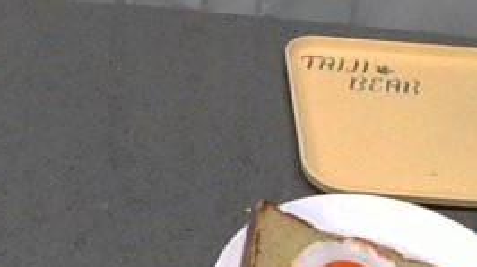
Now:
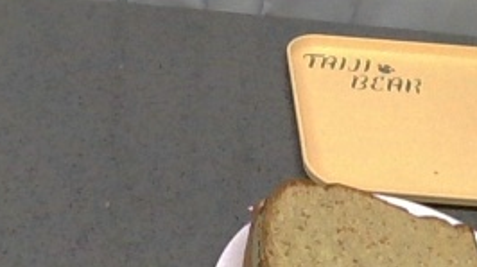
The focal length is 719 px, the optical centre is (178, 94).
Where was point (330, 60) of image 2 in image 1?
[329, 61]
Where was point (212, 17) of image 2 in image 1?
[210, 18]
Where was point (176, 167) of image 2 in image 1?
[174, 169]
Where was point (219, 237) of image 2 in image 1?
[217, 239]
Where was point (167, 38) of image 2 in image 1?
[165, 39]
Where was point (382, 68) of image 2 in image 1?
[381, 70]
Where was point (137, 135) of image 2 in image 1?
[135, 136]
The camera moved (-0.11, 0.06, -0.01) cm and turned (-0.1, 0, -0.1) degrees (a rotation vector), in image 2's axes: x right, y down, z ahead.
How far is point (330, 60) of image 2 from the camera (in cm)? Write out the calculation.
Match in image 1: (329, 61)
Lens distortion: small
Without the rotation = (329, 61) rotated by (0.1, 0, 0.1) degrees = (329, 60)
Disparity in x = 329 - 330 = -1 px, too small to triangulate
Depth ≈ 68.8 cm
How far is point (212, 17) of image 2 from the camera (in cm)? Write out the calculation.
Match in image 1: (210, 18)
Lens distortion: small
Without the rotation = (210, 18) rotated by (0.1, 0, 0.1) degrees = (210, 17)
Disparity in x = 210 - 212 = -2 px, too small to triangulate
Depth ≈ 75.6 cm
